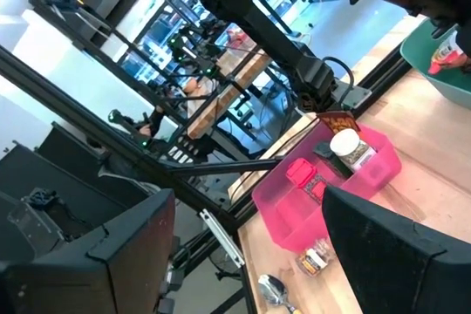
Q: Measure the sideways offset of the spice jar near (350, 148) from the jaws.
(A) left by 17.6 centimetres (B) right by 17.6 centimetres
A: B
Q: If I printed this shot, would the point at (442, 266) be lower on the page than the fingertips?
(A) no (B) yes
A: B
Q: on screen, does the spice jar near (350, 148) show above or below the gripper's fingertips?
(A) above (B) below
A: A
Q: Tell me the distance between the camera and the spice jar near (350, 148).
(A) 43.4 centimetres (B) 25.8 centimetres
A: A
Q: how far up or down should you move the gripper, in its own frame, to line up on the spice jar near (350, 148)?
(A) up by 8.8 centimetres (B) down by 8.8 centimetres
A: B
